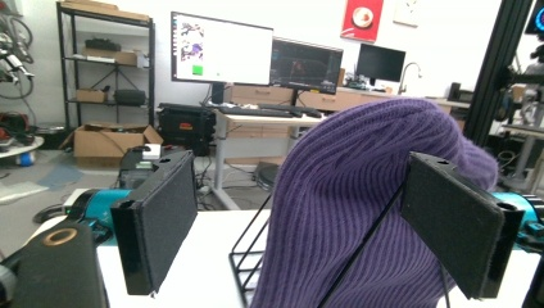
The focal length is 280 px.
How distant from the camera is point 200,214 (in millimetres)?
453

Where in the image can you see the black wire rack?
(248, 261)

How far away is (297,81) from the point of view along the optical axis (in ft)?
6.574

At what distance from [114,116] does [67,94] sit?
0.511 m

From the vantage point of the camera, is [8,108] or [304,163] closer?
[304,163]

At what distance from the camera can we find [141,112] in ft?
9.687

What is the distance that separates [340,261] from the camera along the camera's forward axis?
0.648 ft

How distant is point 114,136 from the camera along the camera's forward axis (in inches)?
88.10

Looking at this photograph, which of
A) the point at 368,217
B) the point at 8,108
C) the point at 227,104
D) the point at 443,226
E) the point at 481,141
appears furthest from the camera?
the point at 8,108

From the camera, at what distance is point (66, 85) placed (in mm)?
2423

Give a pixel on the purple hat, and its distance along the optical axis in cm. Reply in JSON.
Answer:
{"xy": [358, 212], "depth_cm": 19.8}

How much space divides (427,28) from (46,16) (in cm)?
409.2

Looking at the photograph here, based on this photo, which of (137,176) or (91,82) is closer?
(137,176)

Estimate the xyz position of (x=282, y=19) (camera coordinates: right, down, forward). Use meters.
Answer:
(0.114, -1.453, 3.012)

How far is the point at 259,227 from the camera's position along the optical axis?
441 millimetres

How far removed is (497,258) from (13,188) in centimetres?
242.9

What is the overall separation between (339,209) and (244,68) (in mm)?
1676

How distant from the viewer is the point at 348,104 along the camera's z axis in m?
2.904

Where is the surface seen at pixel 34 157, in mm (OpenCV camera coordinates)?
(-1924, 29, 2227)
